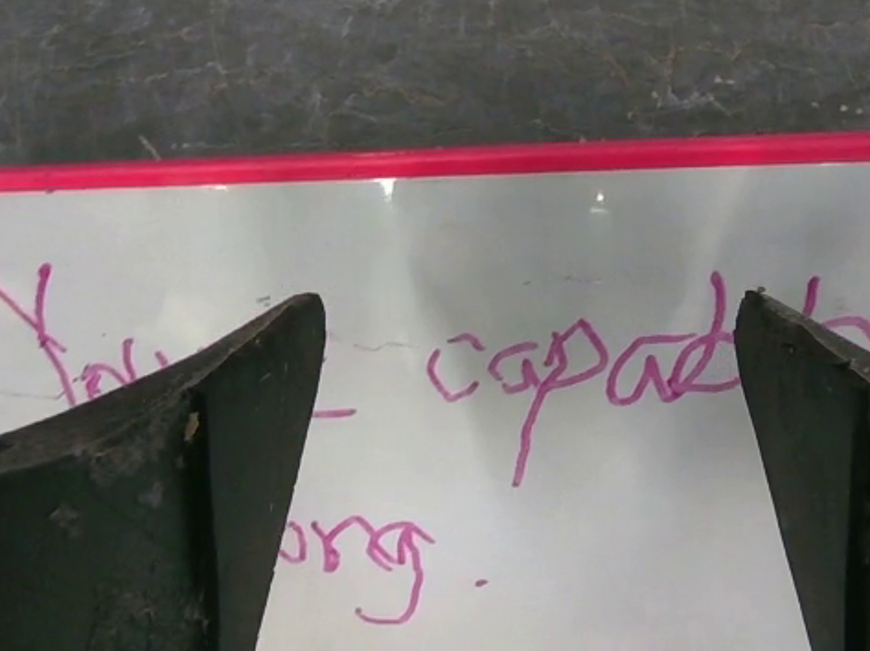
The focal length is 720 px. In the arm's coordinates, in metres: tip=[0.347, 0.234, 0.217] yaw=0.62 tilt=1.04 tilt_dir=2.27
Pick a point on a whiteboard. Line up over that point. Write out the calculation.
Whiteboard: at (532, 488)
Spot straight below the gripper: (549, 319)
Gap right in the picture ≈ -0.010 m
Gap up in the picture ≈ -0.048 m
Picture right, in the arm's axes = (cos(yaw), sin(yaw)) = (cos(0.62), sin(0.62)) = (0.814, 0.581)
Picture up, in the arm's axes = (-sin(yaw), cos(yaw)) = (-0.581, 0.814)
Move = gap right × picture right + gap up × picture up = -0.010 × (0.814, 0.581) + (-0.048) × (-0.581, 0.814) = (0.020, -0.045) m
New position = tip + move = (0.347, 0.234) + (0.020, -0.045) = (0.367, 0.189) m
Distance to move = √(0.020² + (-0.045)²) = 0.049 m
Already lined up (within 0.02 m)? 0.049 ≥ 0.02, so no
